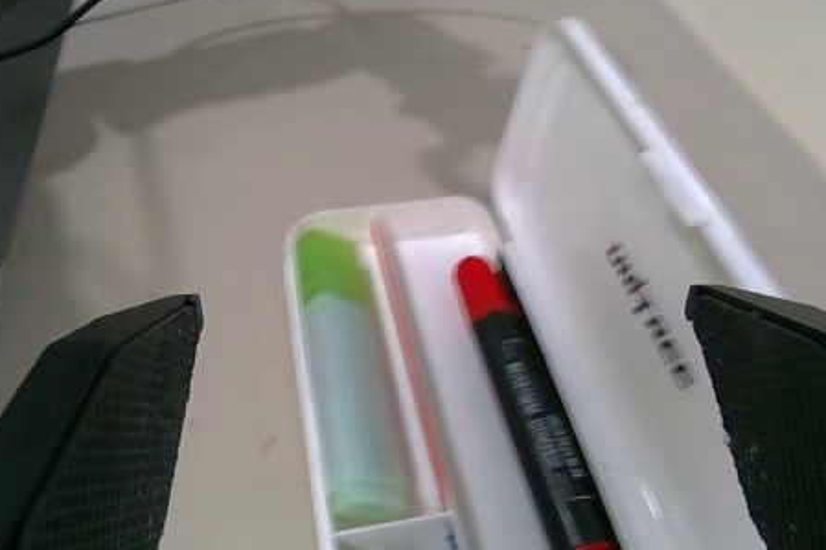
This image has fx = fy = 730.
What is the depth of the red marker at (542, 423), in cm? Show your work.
Physical size ≈ 2.0 cm
Opposite edges: (511, 437), (565, 414)
Size in the image = √((565 − 511)² + (437 − 414)²) = 59 px
Depth = focal length × physical size ÷ size in the image = 730 × 2.0 ÷ 59 = 24.7 cm
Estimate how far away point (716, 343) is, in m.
0.096
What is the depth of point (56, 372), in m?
0.071
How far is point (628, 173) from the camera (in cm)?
22.1
